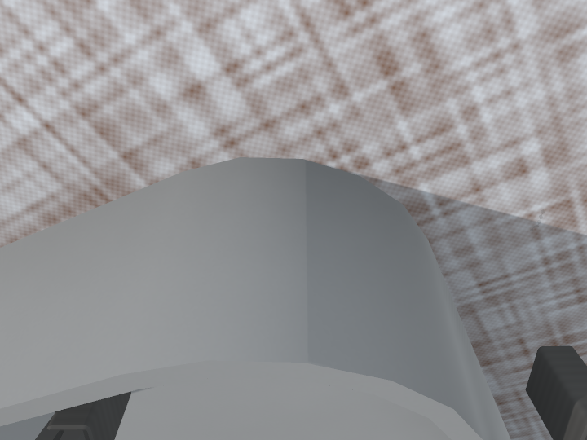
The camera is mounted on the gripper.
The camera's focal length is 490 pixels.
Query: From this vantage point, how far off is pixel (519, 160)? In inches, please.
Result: 4.3 in
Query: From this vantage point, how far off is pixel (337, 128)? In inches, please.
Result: 4.1 in
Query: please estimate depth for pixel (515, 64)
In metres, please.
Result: 0.094 m
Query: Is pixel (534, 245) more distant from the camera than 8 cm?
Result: yes
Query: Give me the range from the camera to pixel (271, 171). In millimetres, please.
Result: 106 mm
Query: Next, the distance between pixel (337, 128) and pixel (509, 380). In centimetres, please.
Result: 11.9 cm
